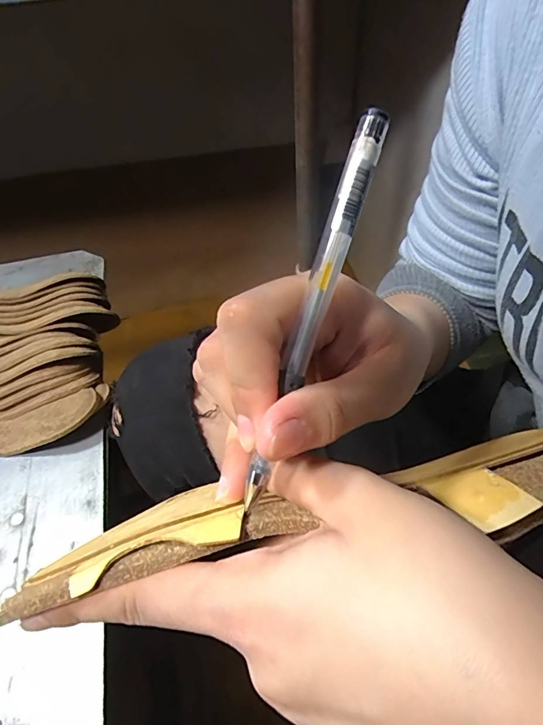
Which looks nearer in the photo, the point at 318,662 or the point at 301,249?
the point at 318,662

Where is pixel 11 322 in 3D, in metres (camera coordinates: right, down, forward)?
(-0.249, -0.038, 0.408)

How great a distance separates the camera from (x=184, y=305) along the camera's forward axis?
1264mm

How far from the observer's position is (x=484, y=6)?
0.220 m

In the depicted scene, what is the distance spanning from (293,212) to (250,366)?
1318 mm

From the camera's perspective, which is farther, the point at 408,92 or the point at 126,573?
the point at 408,92

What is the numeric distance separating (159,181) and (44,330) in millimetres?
918

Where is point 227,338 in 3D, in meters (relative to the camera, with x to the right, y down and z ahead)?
(-0.013, -0.007, 0.131)

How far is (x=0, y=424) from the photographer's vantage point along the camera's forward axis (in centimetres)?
37.5

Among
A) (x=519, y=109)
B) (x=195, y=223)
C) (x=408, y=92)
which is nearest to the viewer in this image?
(x=519, y=109)

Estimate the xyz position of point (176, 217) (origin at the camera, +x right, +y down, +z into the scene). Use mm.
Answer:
(-273, -416, 1222)

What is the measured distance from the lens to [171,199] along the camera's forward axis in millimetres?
1208

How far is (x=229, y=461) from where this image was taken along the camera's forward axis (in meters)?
0.162

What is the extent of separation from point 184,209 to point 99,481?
1.035m

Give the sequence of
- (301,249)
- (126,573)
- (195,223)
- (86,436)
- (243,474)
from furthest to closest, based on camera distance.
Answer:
(195,223)
(301,249)
(86,436)
(243,474)
(126,573)

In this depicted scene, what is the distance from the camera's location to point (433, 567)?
11.1cm

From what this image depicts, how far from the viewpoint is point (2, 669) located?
26.9cm

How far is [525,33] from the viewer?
202mm

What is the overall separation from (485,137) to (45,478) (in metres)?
0.400

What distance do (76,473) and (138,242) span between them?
0.948 m

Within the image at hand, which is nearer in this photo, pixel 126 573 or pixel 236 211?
pixel 126 573

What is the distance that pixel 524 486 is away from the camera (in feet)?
0.544

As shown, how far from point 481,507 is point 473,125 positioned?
0.685 feet
